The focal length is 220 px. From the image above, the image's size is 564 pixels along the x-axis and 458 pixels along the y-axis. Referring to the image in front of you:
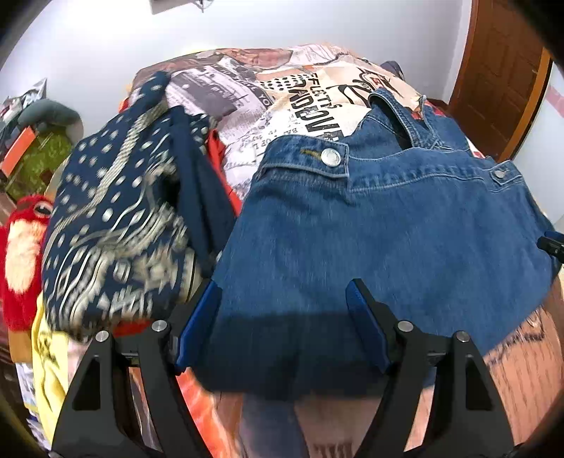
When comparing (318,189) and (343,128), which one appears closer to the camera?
(318,189)

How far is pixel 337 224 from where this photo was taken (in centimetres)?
15.5

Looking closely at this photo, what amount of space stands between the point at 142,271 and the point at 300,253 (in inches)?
3.83

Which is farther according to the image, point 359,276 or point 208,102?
point 208,102

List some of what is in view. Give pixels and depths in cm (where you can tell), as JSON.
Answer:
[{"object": "red plush toy", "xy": [21, 260]}, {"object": "printed cover", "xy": [268, 95], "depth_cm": 37.6}, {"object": "navy patterned knit garment", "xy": [116, 225], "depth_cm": 13.3}, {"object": "blue denim jacket", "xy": [388, 225], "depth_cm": 15.3}]

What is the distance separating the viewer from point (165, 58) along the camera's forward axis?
0.748 metres

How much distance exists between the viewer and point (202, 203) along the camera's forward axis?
0.490ft

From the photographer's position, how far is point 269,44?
2.954ft

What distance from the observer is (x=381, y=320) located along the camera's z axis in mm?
75

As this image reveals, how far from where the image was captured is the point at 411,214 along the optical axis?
0.156 m

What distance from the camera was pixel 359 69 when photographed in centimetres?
36.3

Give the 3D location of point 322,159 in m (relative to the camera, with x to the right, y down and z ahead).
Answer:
(0.031, -0.053, 0.161)

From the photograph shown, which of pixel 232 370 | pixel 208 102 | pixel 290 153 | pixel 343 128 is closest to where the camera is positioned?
pixel 232 370

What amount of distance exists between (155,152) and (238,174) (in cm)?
12.9

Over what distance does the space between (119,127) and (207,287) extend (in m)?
0.199

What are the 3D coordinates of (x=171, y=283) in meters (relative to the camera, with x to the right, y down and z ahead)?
(-0.059, 0.030, 0.103)

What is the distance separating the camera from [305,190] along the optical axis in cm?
16.2

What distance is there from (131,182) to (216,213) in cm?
8.7
